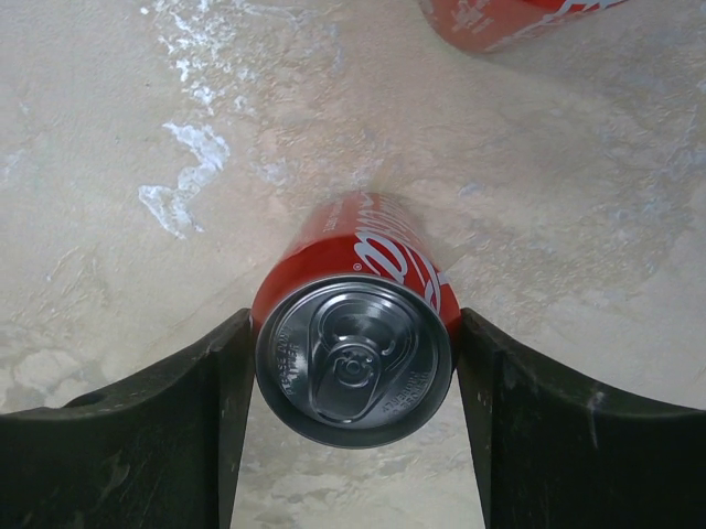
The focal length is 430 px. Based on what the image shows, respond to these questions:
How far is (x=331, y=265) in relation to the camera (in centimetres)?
11.2

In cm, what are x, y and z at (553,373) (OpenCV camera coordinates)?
(4.0, 2.1, 8.9)

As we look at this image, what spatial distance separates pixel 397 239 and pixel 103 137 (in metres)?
0.173

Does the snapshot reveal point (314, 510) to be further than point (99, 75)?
Yes

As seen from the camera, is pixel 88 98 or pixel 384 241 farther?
pixel 88 98

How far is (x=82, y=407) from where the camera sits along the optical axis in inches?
2.72

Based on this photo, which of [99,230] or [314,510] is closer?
[99,230]

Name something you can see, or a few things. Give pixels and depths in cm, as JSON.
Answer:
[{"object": "bench", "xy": [134, 132], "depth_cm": 21.2}, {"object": "red can", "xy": [353, 332], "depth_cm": 11.3}]

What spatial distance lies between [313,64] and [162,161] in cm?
8.9

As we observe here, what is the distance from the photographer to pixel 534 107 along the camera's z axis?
20.1cm

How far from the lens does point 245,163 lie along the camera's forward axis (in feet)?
0.705

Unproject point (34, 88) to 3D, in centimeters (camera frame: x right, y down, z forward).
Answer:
(-15.7, -8.8, 20.6)

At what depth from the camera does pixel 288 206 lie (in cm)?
22.2

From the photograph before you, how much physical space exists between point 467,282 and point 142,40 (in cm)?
19.7

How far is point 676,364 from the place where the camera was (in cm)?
24.6

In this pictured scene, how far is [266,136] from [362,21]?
68 mm

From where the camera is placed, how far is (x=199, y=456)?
3.54 inches

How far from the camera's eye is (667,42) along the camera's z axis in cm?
19.0
